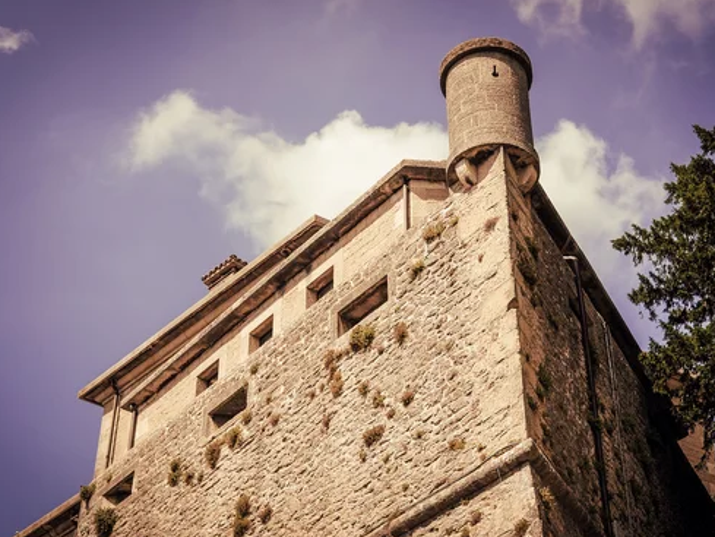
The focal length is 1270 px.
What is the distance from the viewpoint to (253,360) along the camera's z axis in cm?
2356

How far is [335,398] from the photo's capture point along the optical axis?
67.7ft

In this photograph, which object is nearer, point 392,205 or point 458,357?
point 458,357

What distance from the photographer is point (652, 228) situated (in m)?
23.4

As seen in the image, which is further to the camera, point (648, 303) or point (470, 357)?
point (648, 303)

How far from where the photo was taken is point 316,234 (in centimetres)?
2366

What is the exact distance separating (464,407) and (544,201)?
482cm

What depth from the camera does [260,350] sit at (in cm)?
2352

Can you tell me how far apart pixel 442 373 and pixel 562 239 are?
4669 millimetres

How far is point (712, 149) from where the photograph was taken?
932 inches

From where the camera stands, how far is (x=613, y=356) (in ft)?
74.5

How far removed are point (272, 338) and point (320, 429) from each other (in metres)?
3.31

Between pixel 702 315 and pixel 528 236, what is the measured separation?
4115 millimetres

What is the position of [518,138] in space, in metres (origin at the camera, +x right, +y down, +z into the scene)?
(2.62, -2.12, 20.75)

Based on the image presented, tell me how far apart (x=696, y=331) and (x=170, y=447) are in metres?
10.0

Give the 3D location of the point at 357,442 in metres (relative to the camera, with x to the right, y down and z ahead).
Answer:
(0.00, 2.67, 19.57)

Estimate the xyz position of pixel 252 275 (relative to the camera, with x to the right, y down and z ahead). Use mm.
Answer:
(-2266, 158, 27451)

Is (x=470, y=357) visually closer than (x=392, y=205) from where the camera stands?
Yes

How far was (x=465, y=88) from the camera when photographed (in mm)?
21339

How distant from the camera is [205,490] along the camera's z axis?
2253 cm

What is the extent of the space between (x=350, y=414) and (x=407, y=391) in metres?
1.33
